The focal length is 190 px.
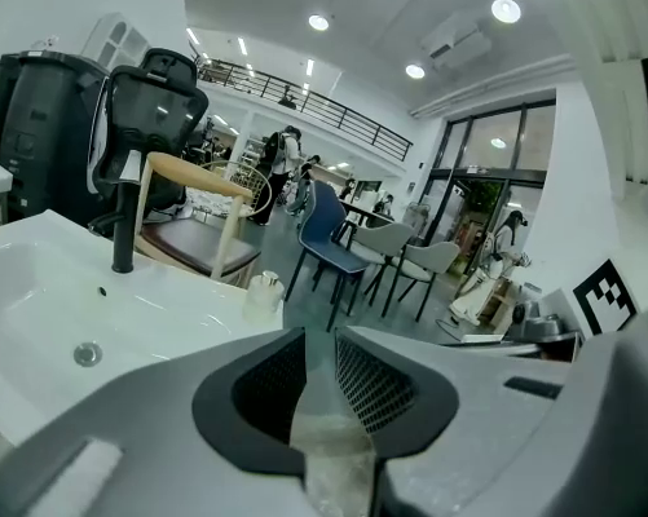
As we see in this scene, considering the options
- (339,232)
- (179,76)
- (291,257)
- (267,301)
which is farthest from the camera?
(291,257)

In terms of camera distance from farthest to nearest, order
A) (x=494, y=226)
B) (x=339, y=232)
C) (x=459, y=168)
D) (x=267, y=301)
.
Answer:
(x=459, y=168)
(x=494, y=226)
(x=339, y=232)
(x=267, y=301)

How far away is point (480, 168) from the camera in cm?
361.0

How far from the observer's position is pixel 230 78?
3.878 meters

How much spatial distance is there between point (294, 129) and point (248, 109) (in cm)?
324.5

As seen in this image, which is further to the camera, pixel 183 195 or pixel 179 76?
pixel 183 195

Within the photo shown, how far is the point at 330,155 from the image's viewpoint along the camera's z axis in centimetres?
584.5

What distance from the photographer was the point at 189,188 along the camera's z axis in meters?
0.973

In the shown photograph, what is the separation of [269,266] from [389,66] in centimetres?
639.7

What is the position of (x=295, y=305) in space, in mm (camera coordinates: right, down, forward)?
(-192, 323, 1318)

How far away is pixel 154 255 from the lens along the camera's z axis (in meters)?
0.503

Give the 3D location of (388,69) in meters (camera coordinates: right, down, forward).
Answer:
(1.916, -5.436, 3.979)

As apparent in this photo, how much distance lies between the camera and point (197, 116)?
2.249 ft

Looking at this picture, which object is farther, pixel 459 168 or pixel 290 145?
pixel 459 168

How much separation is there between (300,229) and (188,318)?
92.5 centimetres

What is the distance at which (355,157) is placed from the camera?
568.2 cm

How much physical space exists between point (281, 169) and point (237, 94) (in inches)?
152.85

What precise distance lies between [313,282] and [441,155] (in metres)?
5.934

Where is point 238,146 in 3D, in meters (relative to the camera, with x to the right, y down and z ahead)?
(-2.304, -2.949, 4.458)

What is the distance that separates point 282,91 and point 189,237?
247.92 inches

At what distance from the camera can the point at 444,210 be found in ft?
15.575

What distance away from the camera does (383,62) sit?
12.493ft

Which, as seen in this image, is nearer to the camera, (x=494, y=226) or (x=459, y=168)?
(x=494, y=226)
